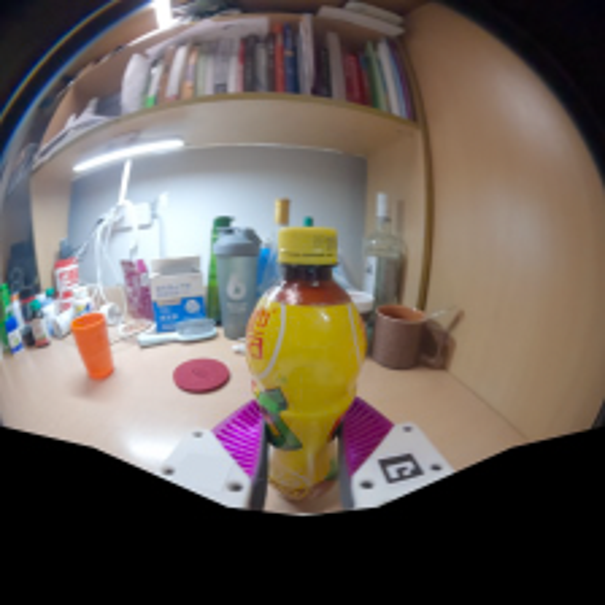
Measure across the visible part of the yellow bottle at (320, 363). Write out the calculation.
Actual span ≈ 4.4 cm
Edges: (249, 363), (360, 363)
Span in pixels = 360 - 249 = 111 px
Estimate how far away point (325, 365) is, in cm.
8.4
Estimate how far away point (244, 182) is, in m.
0.644
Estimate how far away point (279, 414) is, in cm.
9.1
